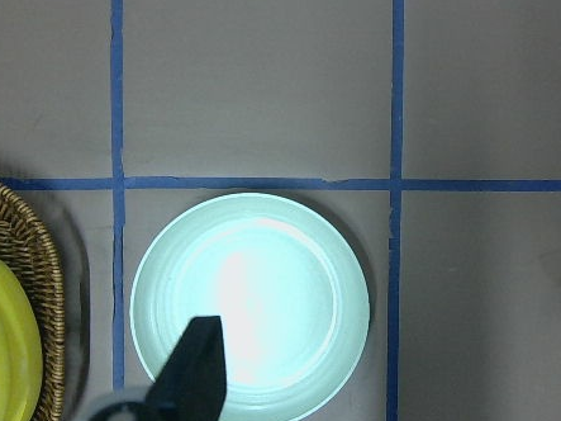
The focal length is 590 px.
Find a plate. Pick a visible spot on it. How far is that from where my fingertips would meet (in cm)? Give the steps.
Where the fingertips would meet: pixel (401, 333), depth: about 15.9 cm
Plate: pixel (253, 260), depth: about 50.5 cm
Ahead = object depth - fingertip depth = 50.5 - 15.9 = 34.6 cm
Right of the fingertips: about -10.1 cm
Down from the fingertips: about 2.2 cm
Total distance = sqrt(ahead^2 + right^2 + down^2) = sqrt(34.6^2 + (-10.1)^2 + 2.2^2) = 36.1 cm
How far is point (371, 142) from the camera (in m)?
0.511
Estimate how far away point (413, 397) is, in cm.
52.2
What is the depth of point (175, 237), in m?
0.496
